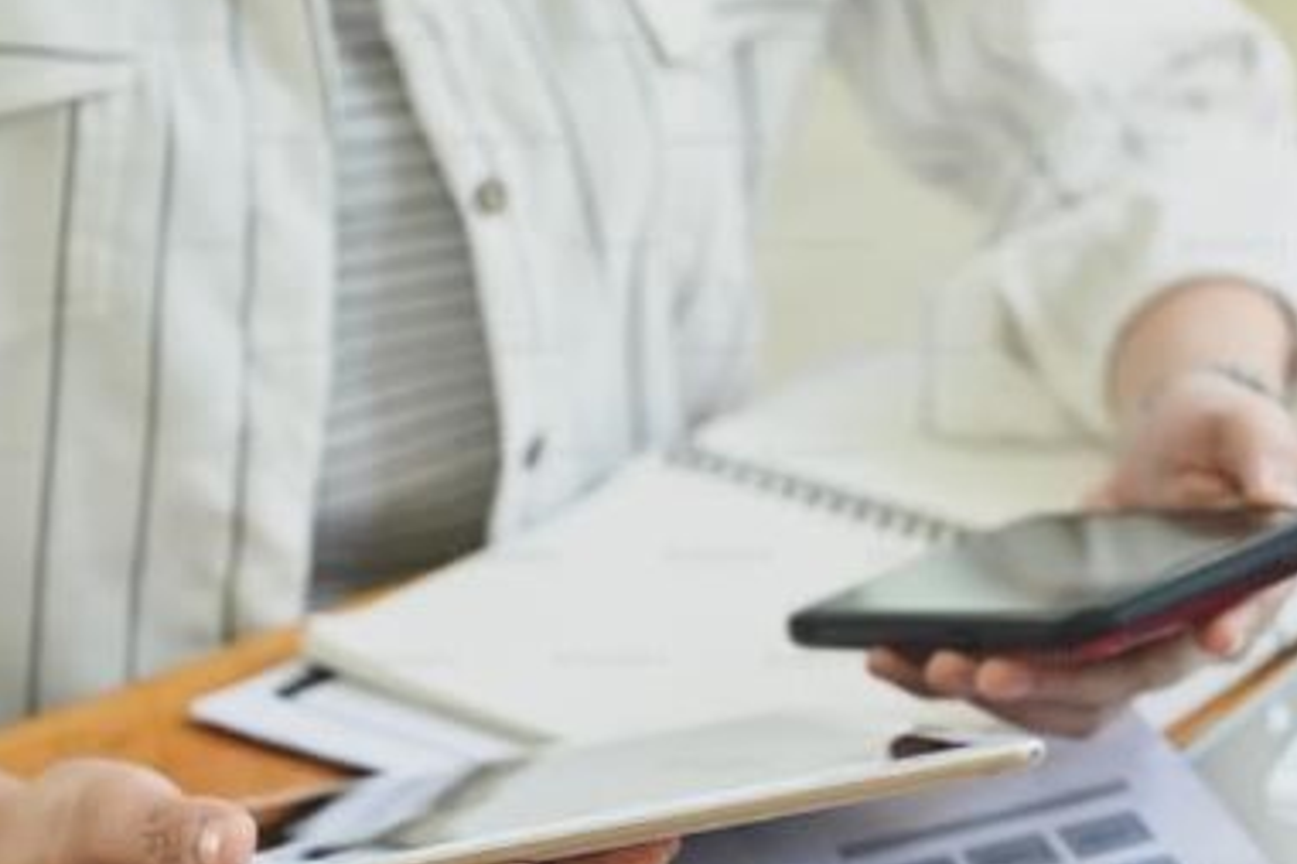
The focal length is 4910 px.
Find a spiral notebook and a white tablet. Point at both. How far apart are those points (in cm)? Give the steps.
Spiral notebook: at (807, 534), depth ~ 124.8 cm
White tablet: at (602, 797), depth ~ 103.7 cm
Gap across the image ~ 6.5 cm
Depth gap = 124.8 - 103.7 = 21.1 cm
Total distance = sqrt(gap across the image**2 + depth gap**2) = sqrt(6.5**2 + 21.1**2) = 22.1 cm
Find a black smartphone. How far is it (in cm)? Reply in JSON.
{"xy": [1073, 582], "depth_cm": 110.8}
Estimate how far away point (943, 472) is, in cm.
128.8
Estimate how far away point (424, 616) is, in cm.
121.0
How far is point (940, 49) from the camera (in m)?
1.419
